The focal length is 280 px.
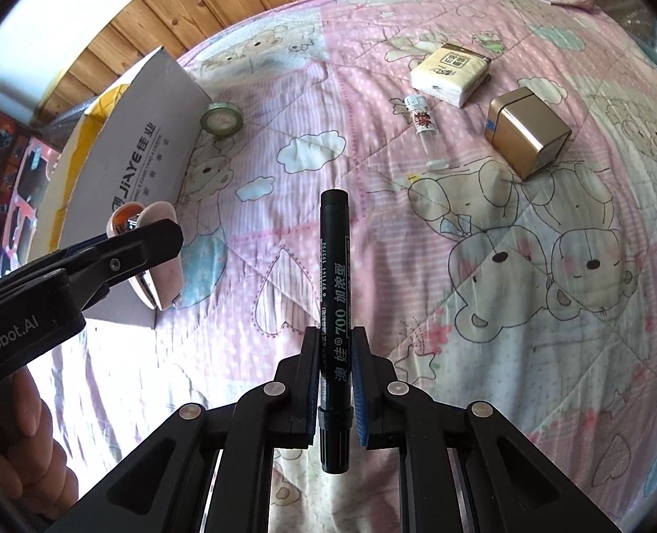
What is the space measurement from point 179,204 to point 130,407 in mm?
250

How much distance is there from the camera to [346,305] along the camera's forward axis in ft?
0.386

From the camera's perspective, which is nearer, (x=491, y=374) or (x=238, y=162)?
(x=491, y=374)

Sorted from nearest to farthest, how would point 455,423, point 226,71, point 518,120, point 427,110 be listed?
point 455,423, point 518,120, point 427,110, point 226,71

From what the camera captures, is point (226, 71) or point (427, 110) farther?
point (226, 71)

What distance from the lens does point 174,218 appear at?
4.75 inches

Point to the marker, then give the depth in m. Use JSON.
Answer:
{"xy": [334, 307], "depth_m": 0.117}

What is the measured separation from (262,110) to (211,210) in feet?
0.418

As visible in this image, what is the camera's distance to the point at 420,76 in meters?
0.197

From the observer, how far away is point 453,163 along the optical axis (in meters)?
0.187

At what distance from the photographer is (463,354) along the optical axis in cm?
15.5

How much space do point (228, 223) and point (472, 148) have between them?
0.724 feet

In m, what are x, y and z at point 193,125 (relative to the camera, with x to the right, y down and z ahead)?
(-0.170, -0.176, 0.283)

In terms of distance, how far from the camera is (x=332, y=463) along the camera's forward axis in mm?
104

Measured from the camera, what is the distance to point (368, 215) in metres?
0.199

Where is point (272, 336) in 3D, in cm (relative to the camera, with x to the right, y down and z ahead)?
(-4.2, 5.2, 19.9)

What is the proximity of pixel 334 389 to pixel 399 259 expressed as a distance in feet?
0.347

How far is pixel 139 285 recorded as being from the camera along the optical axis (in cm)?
12.6
